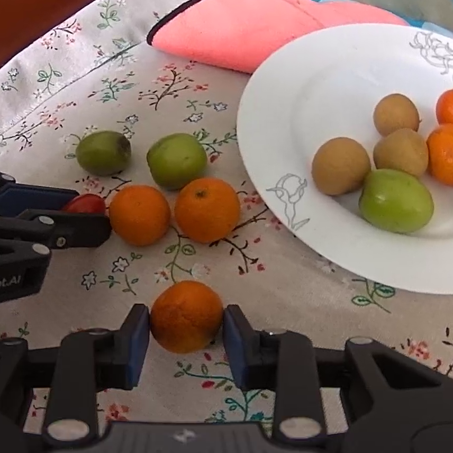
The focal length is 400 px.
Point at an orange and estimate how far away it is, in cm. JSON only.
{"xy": [186, 315], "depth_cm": 13.6}
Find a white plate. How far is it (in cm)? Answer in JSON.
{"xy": [295, 98], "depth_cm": 22.8}
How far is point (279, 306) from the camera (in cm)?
16.9
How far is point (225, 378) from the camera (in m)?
0.157
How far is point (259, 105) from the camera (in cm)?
22.4
